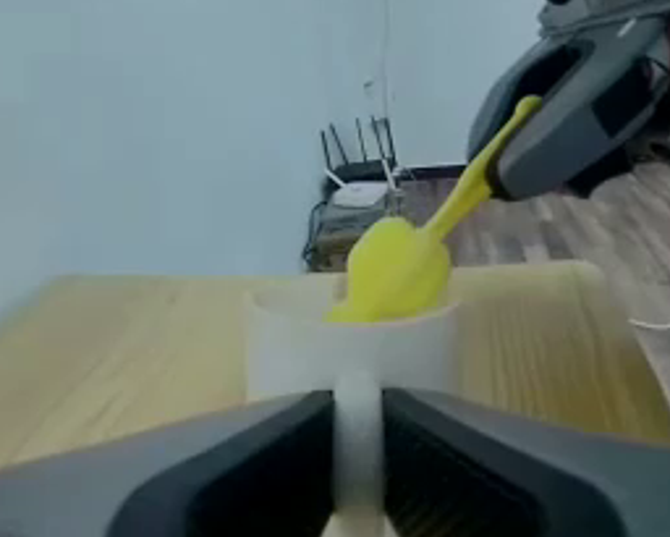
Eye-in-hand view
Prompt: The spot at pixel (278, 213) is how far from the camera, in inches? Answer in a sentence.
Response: The spot at pixel (278, 213) sits about 45.0 in away.

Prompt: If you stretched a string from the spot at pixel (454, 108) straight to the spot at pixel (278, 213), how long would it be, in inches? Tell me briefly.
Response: roughly 55.3 in

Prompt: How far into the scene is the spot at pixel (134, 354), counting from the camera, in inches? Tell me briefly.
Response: Close to 12.0 in.

